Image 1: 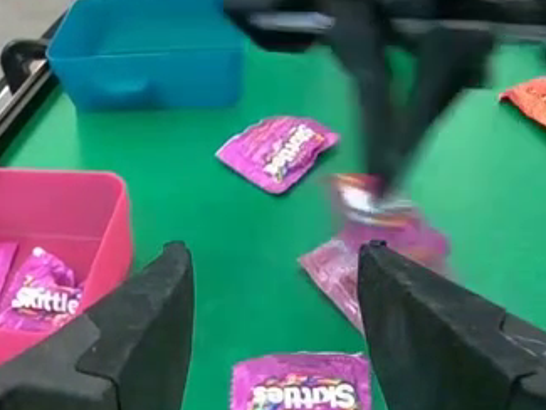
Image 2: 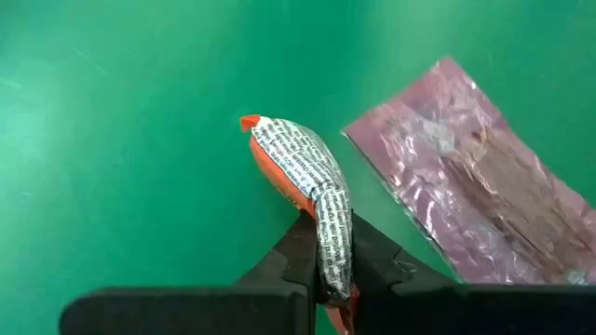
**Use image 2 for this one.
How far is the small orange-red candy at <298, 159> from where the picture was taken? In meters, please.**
0.101

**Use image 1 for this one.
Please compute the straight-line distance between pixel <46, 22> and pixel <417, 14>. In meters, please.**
2.491

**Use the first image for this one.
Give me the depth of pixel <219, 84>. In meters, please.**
0.502

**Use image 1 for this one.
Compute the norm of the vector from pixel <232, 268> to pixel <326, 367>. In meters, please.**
0.099

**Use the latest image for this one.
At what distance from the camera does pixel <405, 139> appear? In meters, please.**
0.136

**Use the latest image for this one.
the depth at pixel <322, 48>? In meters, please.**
0.154

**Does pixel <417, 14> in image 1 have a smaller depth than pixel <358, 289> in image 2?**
No

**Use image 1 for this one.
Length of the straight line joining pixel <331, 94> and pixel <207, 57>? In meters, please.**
0.127

